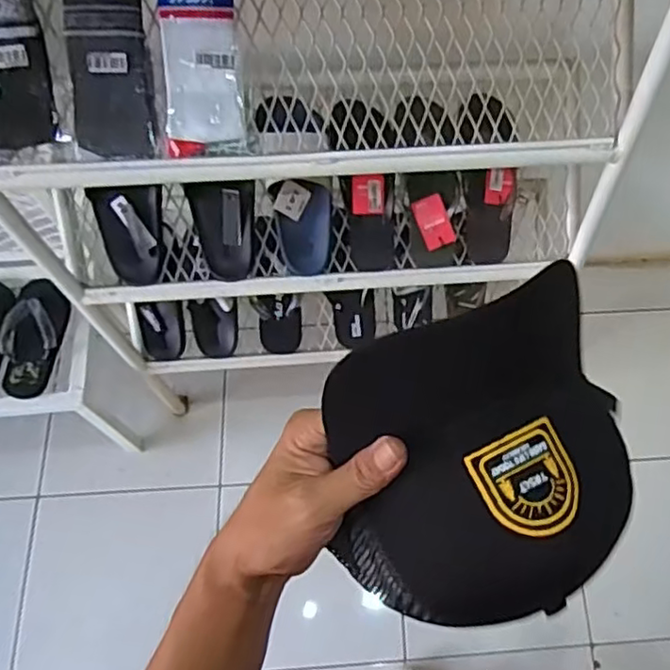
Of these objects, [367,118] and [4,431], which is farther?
[4,431]

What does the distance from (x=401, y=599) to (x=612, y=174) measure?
0.742 meters

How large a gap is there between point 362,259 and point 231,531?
0.794 m

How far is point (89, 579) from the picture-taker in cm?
153.3

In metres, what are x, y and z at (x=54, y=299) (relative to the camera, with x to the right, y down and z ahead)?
(-0.540, -0.060, 1.423)

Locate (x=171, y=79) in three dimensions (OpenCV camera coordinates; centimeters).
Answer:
(-18.7, -30.3, 87.0)

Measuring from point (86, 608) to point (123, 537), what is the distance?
6.52 inches

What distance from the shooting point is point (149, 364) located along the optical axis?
1.412 m

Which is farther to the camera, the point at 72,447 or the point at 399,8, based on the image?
the point at 72,447

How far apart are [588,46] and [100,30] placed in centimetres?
59.6

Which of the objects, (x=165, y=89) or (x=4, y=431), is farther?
(x=4, y=431)

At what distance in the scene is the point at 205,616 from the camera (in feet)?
1.216

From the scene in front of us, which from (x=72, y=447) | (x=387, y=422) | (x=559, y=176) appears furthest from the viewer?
(x=72, y=447)

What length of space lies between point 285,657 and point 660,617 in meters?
0.822

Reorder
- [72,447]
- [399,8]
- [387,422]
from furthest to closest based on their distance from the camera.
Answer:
[72,447] > [399,8] > [387,422]

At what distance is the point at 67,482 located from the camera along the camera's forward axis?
1583 mm

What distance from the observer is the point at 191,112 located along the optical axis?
2.874ft

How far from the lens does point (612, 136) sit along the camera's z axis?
839 millimetres

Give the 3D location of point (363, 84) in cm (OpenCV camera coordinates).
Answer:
(4.6, -31.2, 86.9)

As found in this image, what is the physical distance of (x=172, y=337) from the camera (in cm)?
138.4

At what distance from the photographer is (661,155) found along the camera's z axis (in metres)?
1.353

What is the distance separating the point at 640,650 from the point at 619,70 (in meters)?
1.126

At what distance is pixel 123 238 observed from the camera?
1123mm
